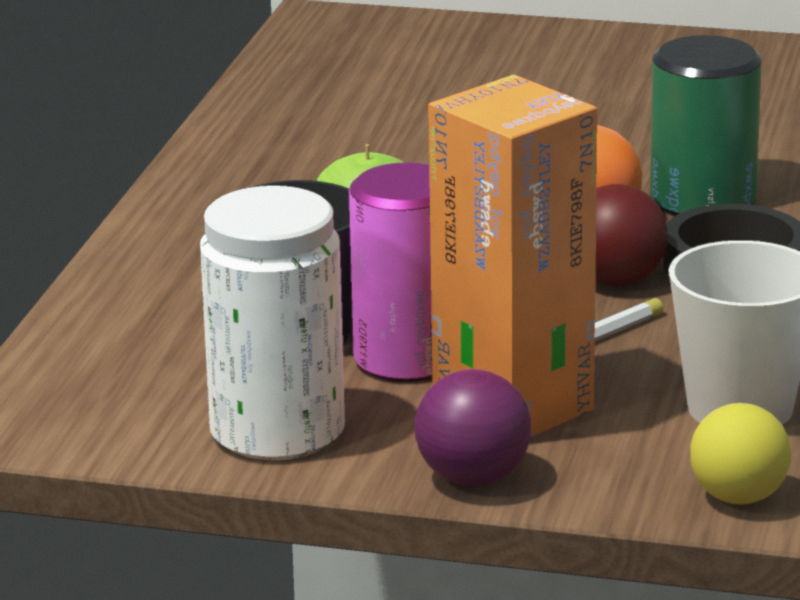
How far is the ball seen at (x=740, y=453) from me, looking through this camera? Roughly 1.61 m.
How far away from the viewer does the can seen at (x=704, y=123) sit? Roughly 1.96 m.
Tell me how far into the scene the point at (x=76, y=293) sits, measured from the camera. Roughly 1.91 m.
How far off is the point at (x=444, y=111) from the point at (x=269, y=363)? Roughly 0.18 m.
